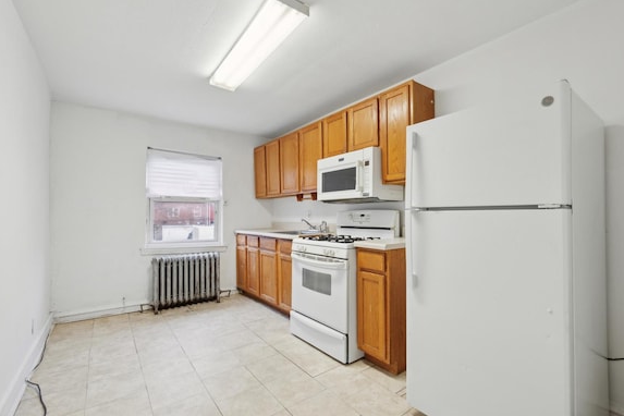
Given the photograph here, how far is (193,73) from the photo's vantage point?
273 centimetres

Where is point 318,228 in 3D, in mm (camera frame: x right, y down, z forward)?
(86, 262, 3835)

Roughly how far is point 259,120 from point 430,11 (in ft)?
8.54

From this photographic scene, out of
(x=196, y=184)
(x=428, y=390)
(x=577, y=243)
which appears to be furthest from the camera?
(x=196, y=184)

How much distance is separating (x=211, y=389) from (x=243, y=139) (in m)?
3.53

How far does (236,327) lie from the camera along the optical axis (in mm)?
3103

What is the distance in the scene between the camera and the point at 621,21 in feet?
5.41

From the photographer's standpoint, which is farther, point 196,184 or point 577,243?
point 196,184

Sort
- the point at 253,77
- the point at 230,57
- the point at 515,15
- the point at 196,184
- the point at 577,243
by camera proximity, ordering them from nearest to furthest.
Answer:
1. the point at 577,243
2. the point at 515,15
3. the point at 230,57
4. the point at 253,77
5. the point at 196,184

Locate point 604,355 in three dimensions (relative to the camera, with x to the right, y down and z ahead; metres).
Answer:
(1.60, 0.81, 1.57)

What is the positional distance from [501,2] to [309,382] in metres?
2.74

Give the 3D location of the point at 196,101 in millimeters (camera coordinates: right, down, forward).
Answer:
(-1295, -1191, 3379)

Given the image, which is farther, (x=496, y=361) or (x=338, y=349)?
(x=338, y=349)

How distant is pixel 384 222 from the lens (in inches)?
113

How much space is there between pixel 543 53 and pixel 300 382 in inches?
109

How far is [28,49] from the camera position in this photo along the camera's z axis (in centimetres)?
227

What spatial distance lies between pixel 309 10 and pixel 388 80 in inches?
48.0

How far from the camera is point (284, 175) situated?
4.03 meters

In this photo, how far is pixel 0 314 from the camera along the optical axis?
1678 millimetres

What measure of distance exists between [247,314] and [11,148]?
8.38 feet

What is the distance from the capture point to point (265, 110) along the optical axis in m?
3.65

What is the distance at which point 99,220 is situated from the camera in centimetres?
360

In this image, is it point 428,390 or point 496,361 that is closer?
point 496,361
